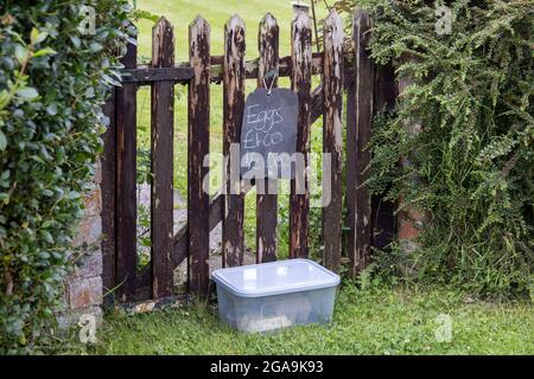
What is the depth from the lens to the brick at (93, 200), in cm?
663.1
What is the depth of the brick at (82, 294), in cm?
670.8
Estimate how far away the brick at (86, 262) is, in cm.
675.2
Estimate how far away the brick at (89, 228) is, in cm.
663.7
